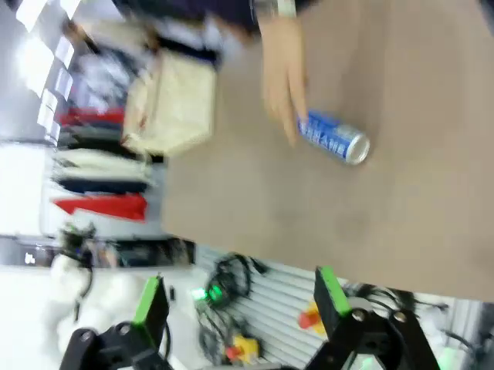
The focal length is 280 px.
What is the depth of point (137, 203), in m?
2.089
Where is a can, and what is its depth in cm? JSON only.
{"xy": [345, 142], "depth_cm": 39.5}
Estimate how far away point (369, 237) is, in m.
0.402
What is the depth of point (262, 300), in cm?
80.9
